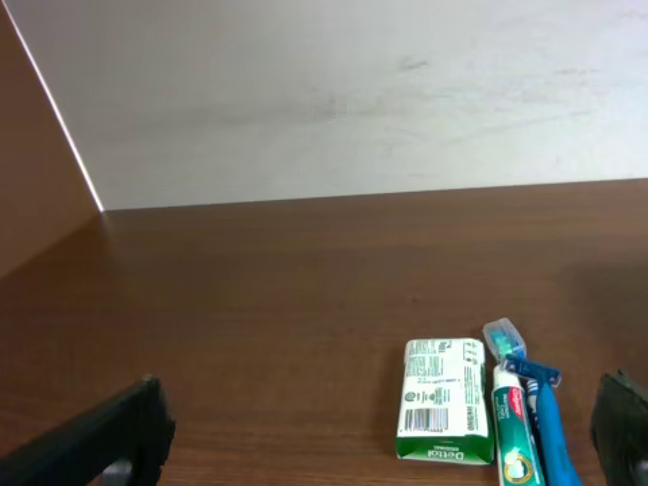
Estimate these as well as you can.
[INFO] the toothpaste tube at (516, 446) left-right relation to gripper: Right.
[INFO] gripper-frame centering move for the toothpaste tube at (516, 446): 7.6 cm to the right and 14.1 cm down.
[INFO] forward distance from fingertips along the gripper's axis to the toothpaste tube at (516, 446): 10.2 cm.
